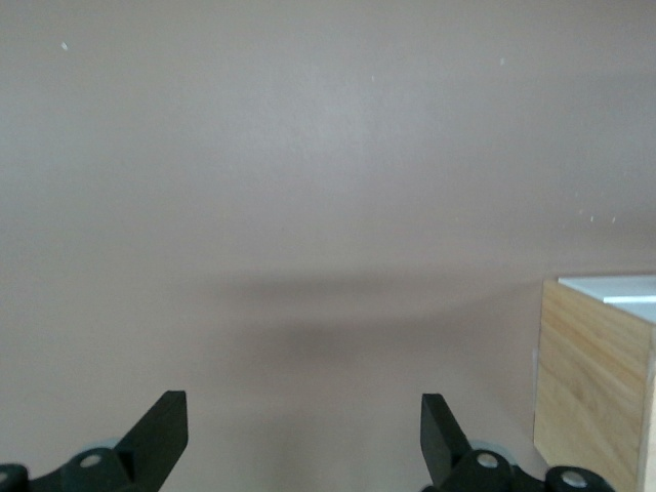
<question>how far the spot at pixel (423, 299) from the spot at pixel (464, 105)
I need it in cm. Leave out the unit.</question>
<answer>26.5</answer>
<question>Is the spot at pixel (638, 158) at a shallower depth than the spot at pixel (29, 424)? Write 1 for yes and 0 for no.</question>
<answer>1</answer>
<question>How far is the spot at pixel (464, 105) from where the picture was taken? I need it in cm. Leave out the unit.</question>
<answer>51.1</answer>
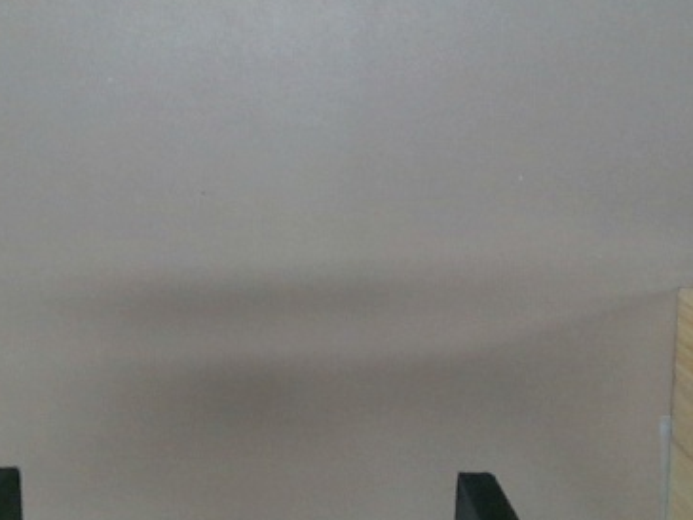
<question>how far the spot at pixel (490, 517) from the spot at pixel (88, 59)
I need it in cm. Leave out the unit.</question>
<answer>47.9</answer>
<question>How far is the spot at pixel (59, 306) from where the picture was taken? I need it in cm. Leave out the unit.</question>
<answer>55.6</answer>
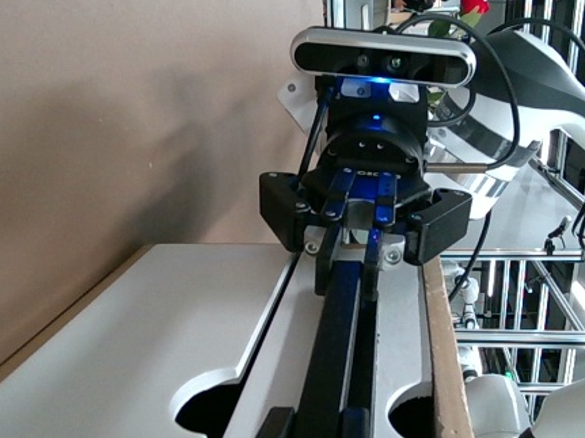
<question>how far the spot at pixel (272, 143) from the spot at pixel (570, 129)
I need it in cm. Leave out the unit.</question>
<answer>43.5</answer>
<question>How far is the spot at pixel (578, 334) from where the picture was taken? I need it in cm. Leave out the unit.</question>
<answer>144.0</answer>
